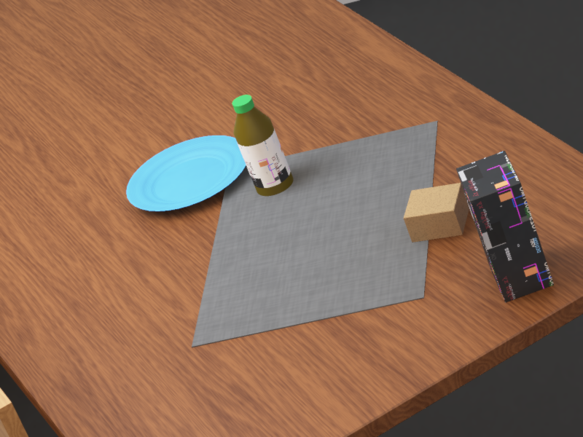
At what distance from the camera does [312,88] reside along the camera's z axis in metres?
3.674

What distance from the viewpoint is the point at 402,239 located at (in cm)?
322.1

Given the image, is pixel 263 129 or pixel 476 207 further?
pixel 263 129

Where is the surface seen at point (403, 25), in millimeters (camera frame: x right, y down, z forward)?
(280, -484, 5776)

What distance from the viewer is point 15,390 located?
16.303 ft

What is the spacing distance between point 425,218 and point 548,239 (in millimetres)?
179

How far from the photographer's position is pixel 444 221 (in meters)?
3.173

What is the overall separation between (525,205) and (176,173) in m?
0.789

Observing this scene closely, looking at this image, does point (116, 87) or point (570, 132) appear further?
point (570, 132)

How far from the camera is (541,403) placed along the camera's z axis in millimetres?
4341

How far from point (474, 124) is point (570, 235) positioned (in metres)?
0.373

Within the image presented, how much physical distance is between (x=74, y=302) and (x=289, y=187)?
0.363 m

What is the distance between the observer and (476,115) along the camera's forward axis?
11.287ft

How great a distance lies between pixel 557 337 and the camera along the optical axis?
14.748 feet

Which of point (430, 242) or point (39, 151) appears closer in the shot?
point (430, 242)

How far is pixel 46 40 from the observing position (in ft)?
13.610

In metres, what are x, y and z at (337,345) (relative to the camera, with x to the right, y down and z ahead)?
(0.060, 0.169, 3.064)
